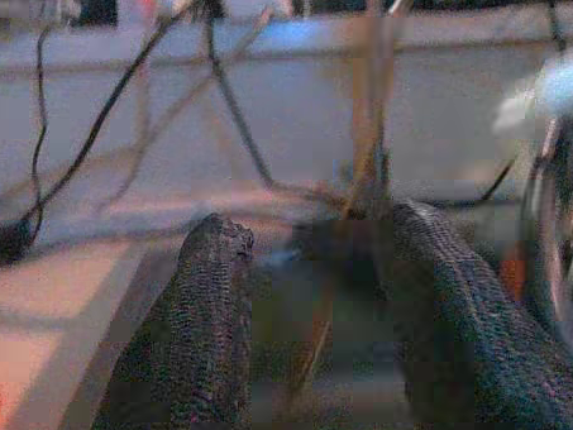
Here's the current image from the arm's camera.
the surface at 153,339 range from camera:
6.7 centimeters
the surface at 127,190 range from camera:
56.5 centimeters
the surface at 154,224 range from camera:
57.4 centimeters
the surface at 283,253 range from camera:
51.9 centimeters
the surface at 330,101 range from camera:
55.8 centimeters
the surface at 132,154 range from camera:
55.0 centimeters
